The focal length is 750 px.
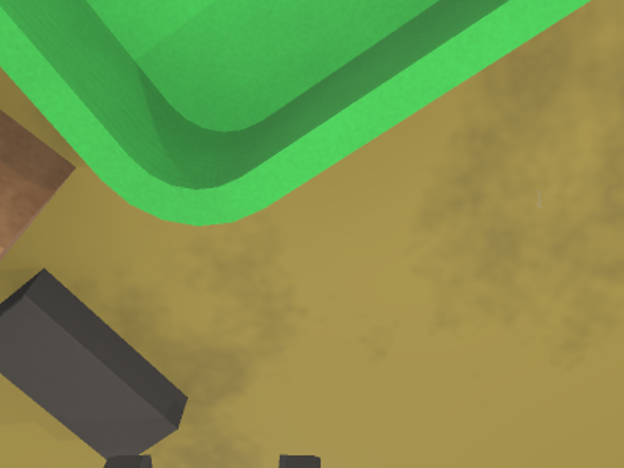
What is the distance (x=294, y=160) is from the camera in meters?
0.120

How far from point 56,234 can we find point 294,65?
6.5 cm

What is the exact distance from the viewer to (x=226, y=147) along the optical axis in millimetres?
140

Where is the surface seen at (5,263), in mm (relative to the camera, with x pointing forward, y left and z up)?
(169, 67, -6)

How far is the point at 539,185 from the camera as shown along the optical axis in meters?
0.153

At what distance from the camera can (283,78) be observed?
143 mm

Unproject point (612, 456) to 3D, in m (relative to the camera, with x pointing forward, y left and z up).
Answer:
(0.184, -0.075, -0.055)

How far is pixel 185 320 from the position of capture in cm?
17.3

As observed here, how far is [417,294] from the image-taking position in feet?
0.546

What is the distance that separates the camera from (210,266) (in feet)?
0.545

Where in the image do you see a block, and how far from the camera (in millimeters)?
(78, 369), 166 millimeters

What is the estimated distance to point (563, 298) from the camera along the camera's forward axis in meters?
0.165
